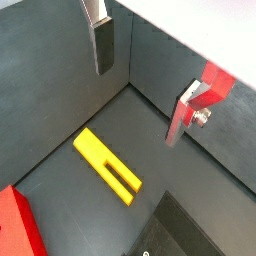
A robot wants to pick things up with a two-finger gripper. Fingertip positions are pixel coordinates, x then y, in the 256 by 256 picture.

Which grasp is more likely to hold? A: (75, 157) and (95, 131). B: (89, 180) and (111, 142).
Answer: B

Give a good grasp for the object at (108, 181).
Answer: [[94, 179], [115, 151]]

